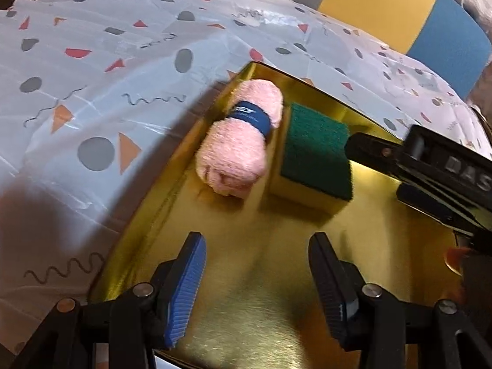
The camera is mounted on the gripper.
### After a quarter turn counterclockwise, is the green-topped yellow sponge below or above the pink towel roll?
Above

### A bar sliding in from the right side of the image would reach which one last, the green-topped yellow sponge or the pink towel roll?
The pink towel roll

